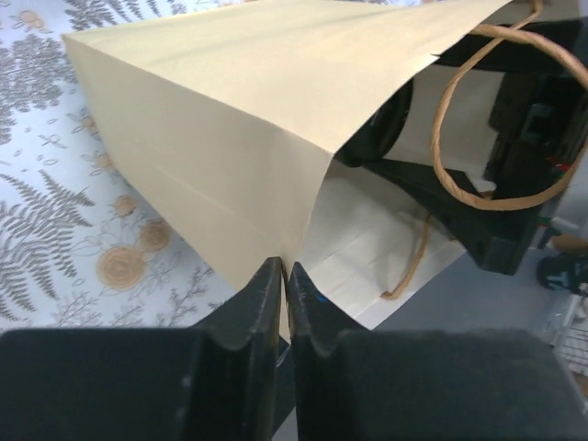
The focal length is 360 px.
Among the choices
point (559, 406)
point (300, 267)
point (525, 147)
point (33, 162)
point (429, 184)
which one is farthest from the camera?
point (33, 162)

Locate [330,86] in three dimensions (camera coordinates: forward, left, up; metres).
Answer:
(0.121, -0.015, 0.046)

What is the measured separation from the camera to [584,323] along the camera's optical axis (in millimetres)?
1560

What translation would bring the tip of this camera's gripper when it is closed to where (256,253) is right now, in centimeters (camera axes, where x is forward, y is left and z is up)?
(0.2, 1.1, 0.6)

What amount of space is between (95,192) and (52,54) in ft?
0.407

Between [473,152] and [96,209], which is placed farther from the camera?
[96,209]

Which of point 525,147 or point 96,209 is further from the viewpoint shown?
point 96,209

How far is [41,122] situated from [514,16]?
1.152ft

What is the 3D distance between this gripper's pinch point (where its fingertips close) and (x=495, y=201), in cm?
12.1

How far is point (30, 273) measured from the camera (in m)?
0.293

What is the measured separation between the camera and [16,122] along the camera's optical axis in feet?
0.966

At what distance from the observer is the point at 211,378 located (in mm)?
32

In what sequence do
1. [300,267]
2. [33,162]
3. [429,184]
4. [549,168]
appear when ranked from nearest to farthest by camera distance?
[300,267], [549,168], [429,184], [33,162]

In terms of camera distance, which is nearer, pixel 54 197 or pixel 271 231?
pixel 271 231

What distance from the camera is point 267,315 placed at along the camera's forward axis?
0.090m

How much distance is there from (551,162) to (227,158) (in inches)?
5.90

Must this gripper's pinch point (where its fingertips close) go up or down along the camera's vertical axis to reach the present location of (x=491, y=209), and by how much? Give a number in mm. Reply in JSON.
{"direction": "up", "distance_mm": 26}

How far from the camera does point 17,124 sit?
0.966 ft

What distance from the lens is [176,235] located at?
35.5cm

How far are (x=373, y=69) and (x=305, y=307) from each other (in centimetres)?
8.5

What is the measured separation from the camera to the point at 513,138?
0.674ft

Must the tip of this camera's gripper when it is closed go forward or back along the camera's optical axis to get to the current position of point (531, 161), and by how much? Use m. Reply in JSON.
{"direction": "forward", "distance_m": 0.033}

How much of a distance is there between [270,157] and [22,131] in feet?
0.934

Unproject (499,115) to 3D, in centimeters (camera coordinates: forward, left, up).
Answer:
(22.6, -13.5, 6.9)

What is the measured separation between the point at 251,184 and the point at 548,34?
14.8cm

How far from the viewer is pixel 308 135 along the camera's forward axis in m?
0.104

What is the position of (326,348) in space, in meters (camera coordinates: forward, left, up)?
(0.036, -0.004, -0.013)
